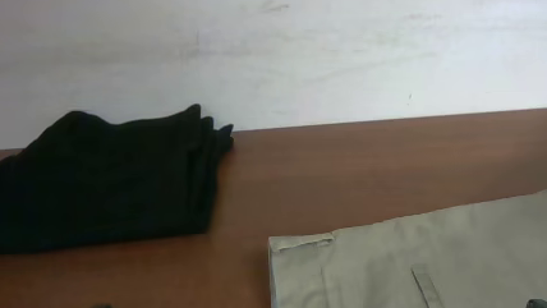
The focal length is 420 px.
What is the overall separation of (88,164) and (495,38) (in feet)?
1.833

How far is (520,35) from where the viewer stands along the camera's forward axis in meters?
0.545

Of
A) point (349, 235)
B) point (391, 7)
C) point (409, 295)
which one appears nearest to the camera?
point (409, 295)

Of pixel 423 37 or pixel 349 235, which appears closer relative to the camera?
pixel 349 235

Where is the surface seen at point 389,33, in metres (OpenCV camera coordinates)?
(0.159, -0.164, 0.563)

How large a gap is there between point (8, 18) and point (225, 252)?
1.499 ft

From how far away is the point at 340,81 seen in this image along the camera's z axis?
59.8 centimetres

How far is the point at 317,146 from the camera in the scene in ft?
1.855

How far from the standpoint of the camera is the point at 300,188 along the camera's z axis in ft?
1.565

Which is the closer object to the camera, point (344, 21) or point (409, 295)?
point (409, 295)

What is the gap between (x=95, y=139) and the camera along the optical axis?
1.922 ft

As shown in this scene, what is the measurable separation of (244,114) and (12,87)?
33.3 centimetres

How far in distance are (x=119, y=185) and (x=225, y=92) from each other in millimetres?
209

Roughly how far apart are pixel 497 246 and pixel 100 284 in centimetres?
35.6

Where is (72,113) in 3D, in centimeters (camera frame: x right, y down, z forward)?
(-28.5, -5.7, 63.5)

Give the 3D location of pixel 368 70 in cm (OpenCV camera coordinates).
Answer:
(13.6, -11.8, 58.8)

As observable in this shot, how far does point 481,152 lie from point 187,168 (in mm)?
357

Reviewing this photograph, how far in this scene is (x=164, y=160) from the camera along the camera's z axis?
0.512 m

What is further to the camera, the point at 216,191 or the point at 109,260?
the point at 216,191

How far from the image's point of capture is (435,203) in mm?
414

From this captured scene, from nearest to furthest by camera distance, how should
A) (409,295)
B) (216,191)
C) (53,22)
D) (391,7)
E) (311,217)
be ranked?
(409,295), (311,217), (216,191), (391,7), (53,22)

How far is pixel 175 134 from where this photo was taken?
1.847ft

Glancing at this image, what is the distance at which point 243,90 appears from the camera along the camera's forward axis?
617mm
